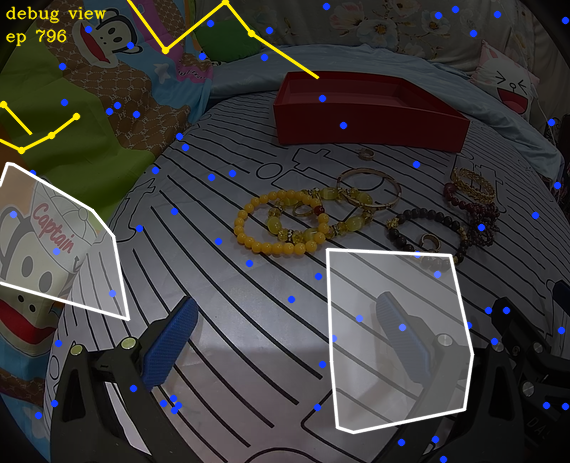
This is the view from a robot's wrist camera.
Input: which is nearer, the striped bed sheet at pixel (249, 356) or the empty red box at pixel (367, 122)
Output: the striped bed sheet
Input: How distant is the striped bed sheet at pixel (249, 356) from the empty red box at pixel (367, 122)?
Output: 23.3cm
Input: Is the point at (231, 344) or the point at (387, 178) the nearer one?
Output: the point at (231, 344)
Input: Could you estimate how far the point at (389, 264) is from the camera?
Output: 13.1cm
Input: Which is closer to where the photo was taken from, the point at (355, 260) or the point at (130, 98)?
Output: the point at (355, 260)
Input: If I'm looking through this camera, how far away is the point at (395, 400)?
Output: 7.8cm
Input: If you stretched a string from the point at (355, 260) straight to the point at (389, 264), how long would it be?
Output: 2.4cm
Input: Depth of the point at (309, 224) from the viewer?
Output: 16.0cm
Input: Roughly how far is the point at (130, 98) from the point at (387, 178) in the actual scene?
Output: 39.7cm
